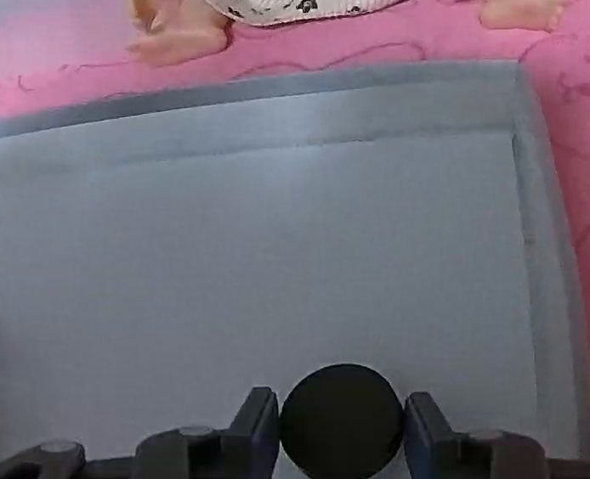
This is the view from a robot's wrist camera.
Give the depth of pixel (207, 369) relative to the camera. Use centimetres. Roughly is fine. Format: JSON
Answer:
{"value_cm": 20}
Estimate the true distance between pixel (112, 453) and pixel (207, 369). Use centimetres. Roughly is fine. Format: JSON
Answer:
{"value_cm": 4}
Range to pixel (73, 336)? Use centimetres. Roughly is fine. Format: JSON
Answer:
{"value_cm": 22}
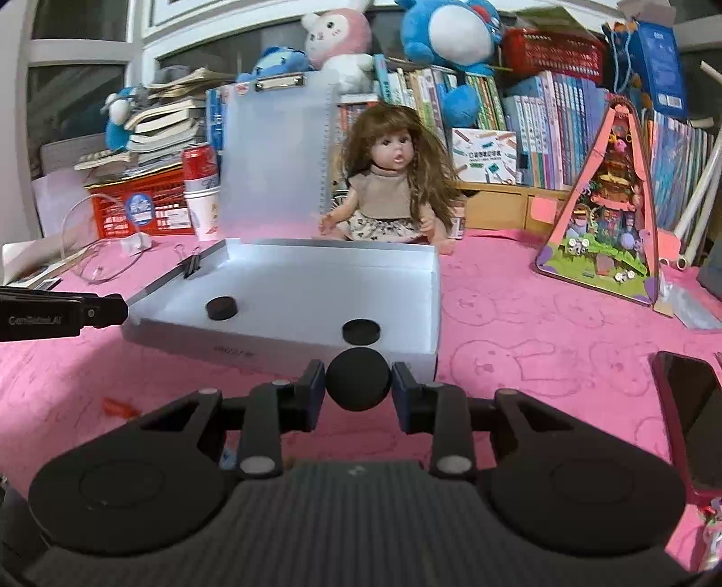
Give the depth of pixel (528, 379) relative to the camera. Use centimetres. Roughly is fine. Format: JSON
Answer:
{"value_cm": 23}
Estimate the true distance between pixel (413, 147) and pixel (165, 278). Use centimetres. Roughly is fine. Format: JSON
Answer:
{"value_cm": 39}
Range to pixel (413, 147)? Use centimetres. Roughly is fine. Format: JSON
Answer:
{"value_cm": 48}
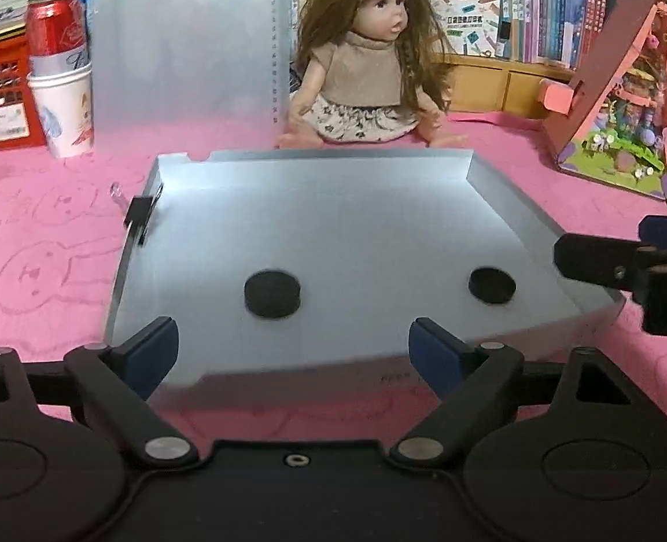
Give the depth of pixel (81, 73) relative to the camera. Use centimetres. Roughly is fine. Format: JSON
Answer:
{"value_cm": 36}
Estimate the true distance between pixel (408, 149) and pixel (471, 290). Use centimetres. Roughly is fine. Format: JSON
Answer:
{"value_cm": 17}
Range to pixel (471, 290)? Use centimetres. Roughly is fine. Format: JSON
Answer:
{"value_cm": 29}
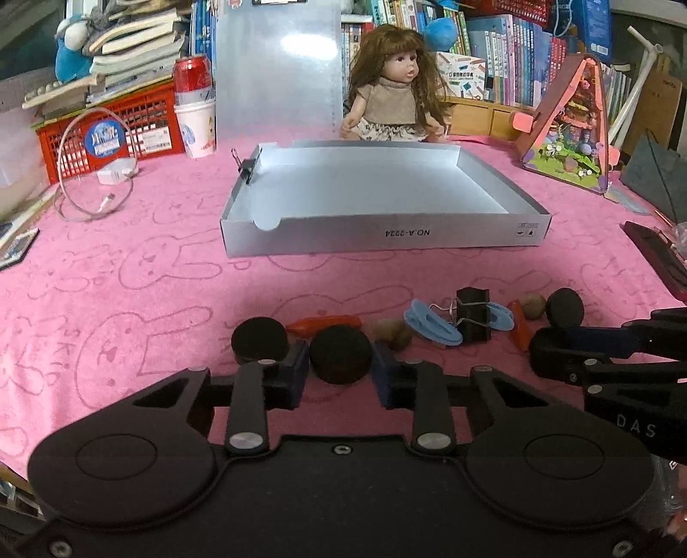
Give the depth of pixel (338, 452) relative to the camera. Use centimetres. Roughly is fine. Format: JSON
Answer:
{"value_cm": 6}
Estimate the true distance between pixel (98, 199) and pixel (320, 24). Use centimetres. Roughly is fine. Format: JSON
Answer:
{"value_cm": 47}
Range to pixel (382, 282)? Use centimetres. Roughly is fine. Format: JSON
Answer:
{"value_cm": 24}
